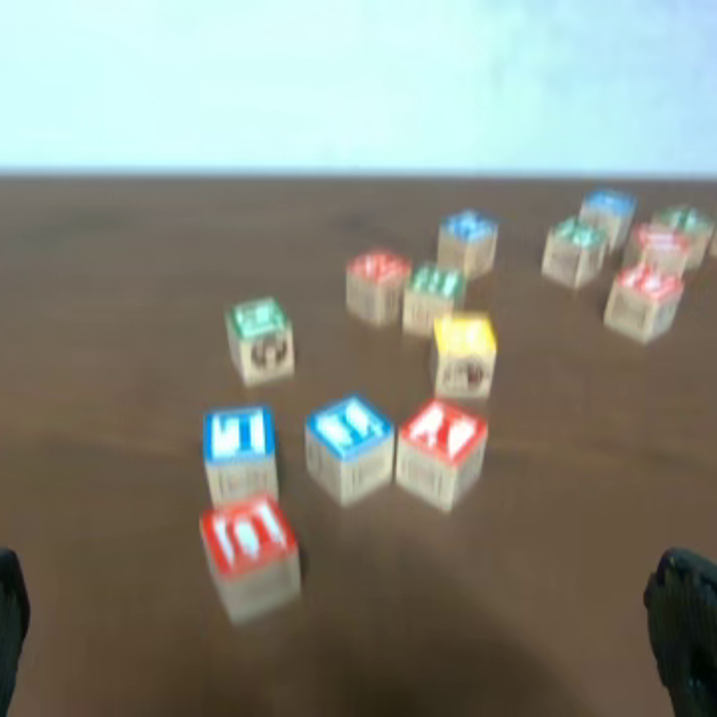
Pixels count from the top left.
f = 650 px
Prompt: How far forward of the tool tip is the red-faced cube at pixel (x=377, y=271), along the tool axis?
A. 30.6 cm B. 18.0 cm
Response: A

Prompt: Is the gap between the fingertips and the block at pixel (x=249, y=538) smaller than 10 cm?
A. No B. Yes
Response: A

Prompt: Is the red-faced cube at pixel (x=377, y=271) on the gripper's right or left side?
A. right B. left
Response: A

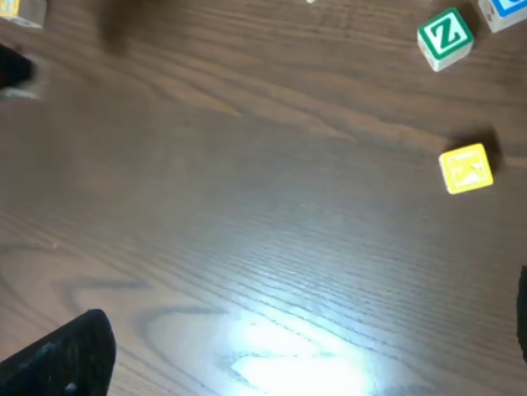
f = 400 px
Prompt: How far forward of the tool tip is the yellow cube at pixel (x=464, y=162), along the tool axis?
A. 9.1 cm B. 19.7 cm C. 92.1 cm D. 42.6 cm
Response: B

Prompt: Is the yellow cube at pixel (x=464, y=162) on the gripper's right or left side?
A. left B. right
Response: B

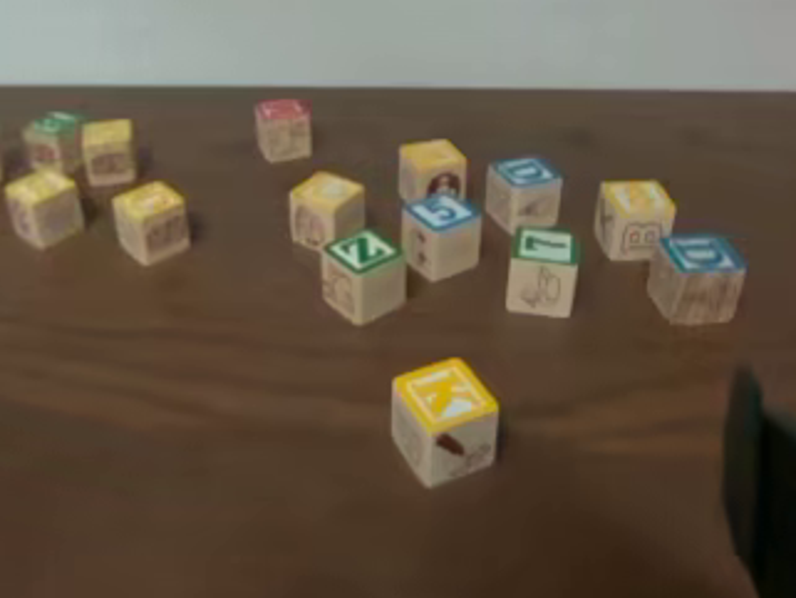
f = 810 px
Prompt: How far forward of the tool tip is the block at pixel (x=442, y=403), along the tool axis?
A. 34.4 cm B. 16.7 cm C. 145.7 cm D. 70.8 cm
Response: B

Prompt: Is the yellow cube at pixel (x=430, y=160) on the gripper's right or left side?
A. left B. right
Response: B

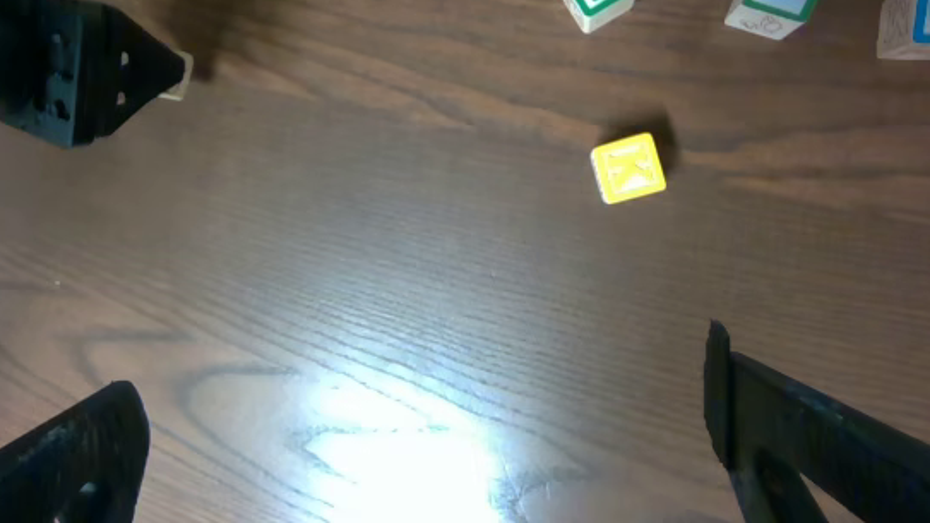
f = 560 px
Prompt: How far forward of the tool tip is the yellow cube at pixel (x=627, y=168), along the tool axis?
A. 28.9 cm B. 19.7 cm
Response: B

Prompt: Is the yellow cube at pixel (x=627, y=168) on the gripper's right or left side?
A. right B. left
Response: A

